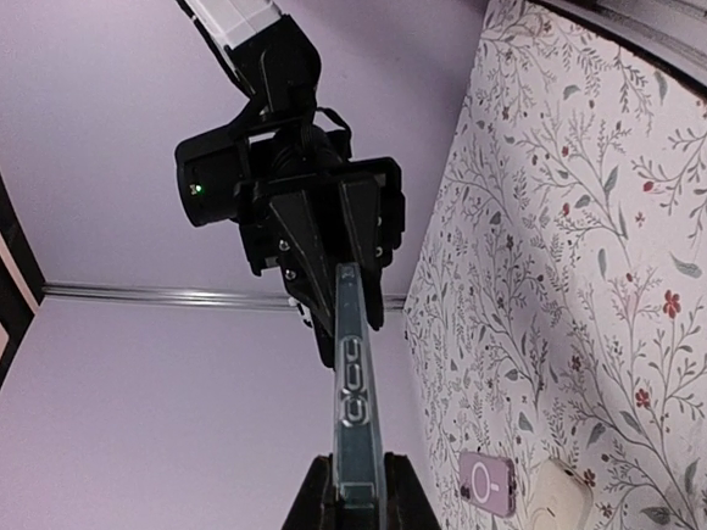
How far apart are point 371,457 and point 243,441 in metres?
0.745

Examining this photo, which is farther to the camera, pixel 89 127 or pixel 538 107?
pixel 89 127

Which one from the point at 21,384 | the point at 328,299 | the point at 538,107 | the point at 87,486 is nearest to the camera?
the point at 328,299

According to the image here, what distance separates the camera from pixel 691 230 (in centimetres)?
20.7

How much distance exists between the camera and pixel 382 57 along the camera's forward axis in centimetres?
59.5

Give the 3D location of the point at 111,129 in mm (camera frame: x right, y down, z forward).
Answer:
(-439, -244, 640)

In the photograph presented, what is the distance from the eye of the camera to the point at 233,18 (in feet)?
0.893

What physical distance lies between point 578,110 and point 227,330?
821mm

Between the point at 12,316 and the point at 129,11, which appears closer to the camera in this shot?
the point at 129,11

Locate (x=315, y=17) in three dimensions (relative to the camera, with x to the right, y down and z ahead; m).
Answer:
(-0.058, -0.368, 0.543)

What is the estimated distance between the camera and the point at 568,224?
351 millimetres

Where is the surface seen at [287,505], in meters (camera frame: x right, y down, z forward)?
(-0.119, 0.427, 0.650)

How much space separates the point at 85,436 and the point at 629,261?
92.2 centimetres

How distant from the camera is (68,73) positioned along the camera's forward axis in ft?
1.803

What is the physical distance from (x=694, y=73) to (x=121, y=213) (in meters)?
0.921

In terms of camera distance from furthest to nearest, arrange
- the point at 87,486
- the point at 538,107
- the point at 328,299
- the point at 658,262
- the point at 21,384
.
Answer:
the point at 21,384 → the point at 87,486 → the point at 538,107 → the point at 658,262 → the point at 328,299

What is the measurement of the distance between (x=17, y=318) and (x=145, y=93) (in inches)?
81.55

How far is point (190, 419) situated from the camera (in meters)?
0.745

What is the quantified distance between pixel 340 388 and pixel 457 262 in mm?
554

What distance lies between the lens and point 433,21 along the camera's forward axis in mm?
552

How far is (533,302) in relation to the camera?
16.17 inches

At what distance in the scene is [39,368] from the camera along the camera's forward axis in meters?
0.754

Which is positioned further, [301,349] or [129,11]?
[301,349]
